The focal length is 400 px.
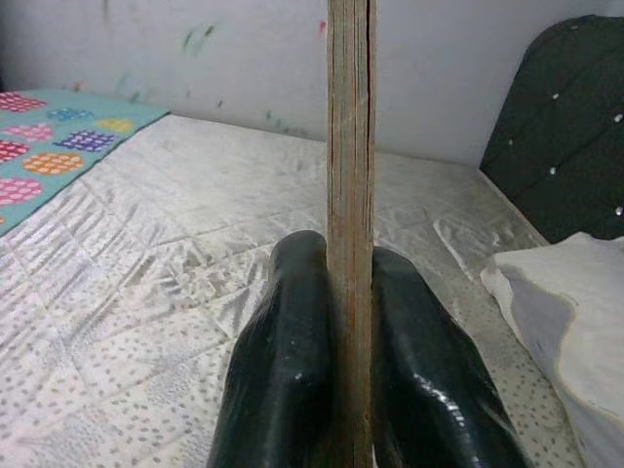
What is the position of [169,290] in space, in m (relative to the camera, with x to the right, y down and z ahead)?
(-0.247, 0.096, 0.667)

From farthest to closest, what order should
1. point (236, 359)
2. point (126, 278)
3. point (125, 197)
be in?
point (125, 197) → point (126, 278) → point (236, 359)

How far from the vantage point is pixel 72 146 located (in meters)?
1.067

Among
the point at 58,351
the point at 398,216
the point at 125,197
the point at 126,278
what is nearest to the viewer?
the point at 58,351

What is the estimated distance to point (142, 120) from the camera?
1.319 m

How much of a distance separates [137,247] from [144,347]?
253 mm

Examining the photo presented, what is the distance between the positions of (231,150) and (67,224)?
57.5 centimetres

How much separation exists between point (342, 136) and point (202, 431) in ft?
1.612

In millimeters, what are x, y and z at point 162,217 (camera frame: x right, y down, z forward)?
(-330, -33, 852)

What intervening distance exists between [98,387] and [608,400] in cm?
65.4

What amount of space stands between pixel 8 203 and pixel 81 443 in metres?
0.598

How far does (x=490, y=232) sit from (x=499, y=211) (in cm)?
17.7

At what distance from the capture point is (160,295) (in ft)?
2.140

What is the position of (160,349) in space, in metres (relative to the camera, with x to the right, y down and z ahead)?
(-0.220, 0.165, 0.561)

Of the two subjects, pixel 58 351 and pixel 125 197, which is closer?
pixel 58 351

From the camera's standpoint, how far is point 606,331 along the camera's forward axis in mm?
574

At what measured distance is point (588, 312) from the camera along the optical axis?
0.611 meters

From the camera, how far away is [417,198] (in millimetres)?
1193

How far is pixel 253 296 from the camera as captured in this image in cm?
68.8

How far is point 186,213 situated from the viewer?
88.5 centimetres

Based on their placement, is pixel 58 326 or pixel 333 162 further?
pixel 58 326

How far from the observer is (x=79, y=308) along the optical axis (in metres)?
0.599

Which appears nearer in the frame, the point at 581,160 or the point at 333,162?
the point at 333,162
